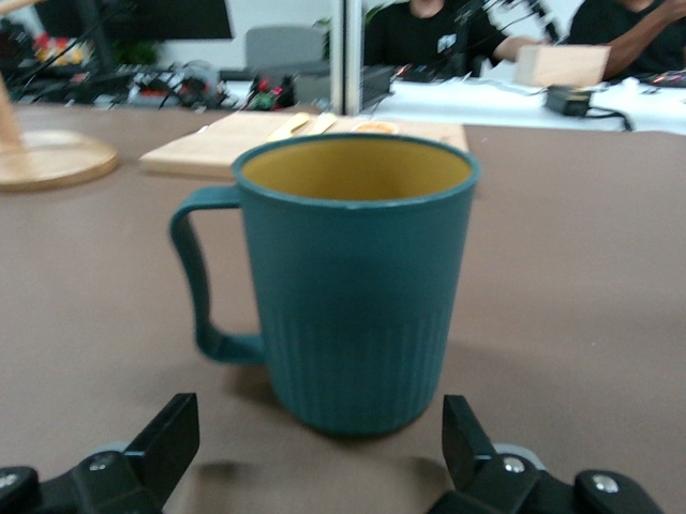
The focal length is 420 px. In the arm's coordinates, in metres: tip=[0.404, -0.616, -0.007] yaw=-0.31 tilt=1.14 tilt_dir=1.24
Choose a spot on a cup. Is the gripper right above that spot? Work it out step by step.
Cup: at (358, 289)
Where the gripper would land: (320, 418)
Gap right in the picture ~ 0.014 m
Gap up in the picture ~ -0.007 m (as if seen from straight overhead; perspective puts the point's pixel above the landing spot)
Picture right, in the arm's axes = (cos(yaw), sin(yaw)) = (cos(-0.31), sin(-0.31)) = (0.952, -0.305)
Picture up, in the arm's axes = (-sin(yaw), cos(yaw)) = (0.305, 0.952)
Move = gap right * picture right + gap up * picture up = 0.014 * (0.952, -0.305) + (-0.007) * (0.305, 0.952) = (0.011, -0.011) m
Goal = tip + move = (0.404, -0.616) + (0.011, -0.011) = (0.415, -0.627) m
Distance to move = sqrt(0.011**2 + (-0.011)**2) = 0.016 m
Lined up (within 0.02 m)? 0.016 < 0.02, so yes
